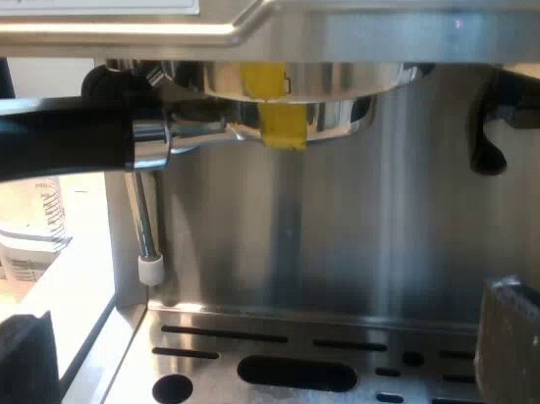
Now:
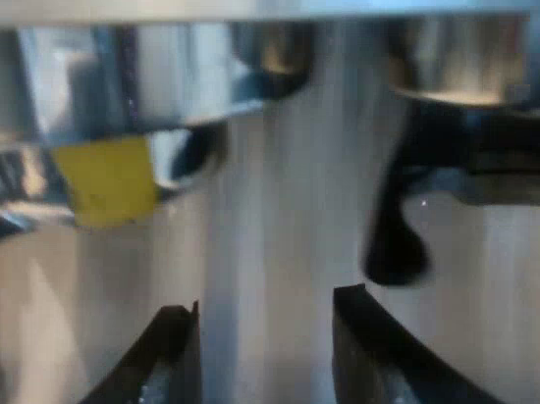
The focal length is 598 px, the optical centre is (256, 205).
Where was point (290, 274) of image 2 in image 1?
[389, 175]
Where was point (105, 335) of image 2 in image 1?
[253, 218]
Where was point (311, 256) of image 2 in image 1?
[405, 163]
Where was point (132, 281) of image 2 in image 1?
[276, 180]
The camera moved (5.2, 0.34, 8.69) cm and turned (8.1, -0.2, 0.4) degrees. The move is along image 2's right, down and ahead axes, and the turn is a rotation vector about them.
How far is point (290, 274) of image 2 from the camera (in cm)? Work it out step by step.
Match in image 1: (389, 175)
Lens distortion: small
Corrected for the turn = (389, 175) rotated by (-8.1, 0.2, -0.4) degrees = (392, 259)
Disparity in x = 392 - 290 = 102 px
Pixels from centre = 392 - 256 = 136 px
Depth = (focal length * move right - pixels from centre * move ahead) / disparity = (598 * 5.2 - 136 * 8.69) / 102 = (3109.6 - 1181.84) / 102 = 1927.76 / 102 = 18.9 cm
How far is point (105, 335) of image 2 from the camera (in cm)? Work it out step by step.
Match in image 1: (253, 218)
Lens distortion: small
Corrected for the turn = (253, 218) rotated by (-8.1, 0.2, -0.4) degrees = (255, 303)
Disparity in x = 255 - 105 = 150 px
Pixels from centre = 255 - 256 = -1 px
Depth = (focal length * move right - pixels from centre * move ahead) / disparity = (598 * 5.2 - (-1) * 8.69) / 150 = (3109.6 - (-8.69)) / 150 = 3118.29 / 150 = 20.8 cm
